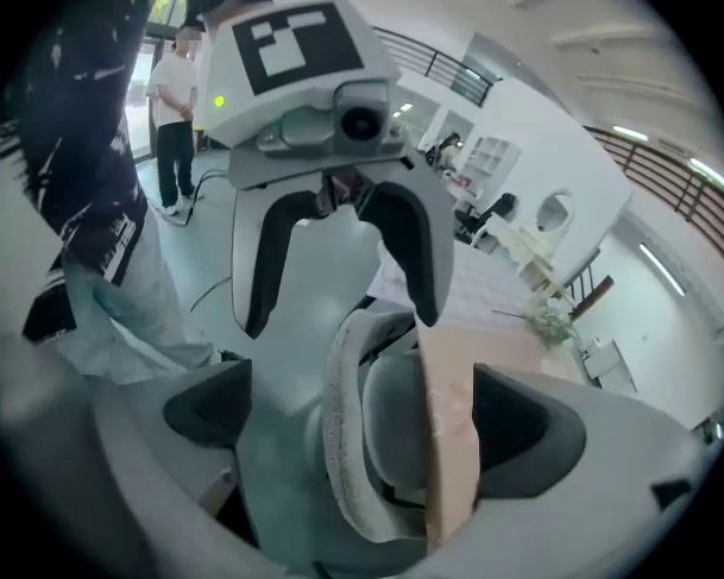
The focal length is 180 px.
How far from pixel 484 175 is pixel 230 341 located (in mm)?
4310

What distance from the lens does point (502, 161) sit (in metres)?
2.22

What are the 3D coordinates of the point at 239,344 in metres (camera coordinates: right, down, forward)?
(-0.662, 0.303, 0.851)

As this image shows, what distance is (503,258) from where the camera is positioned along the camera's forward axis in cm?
232.5

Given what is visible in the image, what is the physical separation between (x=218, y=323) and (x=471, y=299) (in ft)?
3.87

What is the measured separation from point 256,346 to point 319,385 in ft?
1.36

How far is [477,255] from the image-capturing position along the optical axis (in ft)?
2.05

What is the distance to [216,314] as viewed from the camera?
0.88m

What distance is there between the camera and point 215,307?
89.9cm

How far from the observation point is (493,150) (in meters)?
2.38

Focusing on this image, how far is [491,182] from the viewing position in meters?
2.46

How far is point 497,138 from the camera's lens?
227.0 cm

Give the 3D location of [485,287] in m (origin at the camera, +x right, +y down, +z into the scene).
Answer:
(0.369, -0.004, 0.480)

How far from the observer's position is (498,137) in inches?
88.43

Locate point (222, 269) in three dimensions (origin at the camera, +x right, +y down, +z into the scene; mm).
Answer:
(-975, -134, 1073)
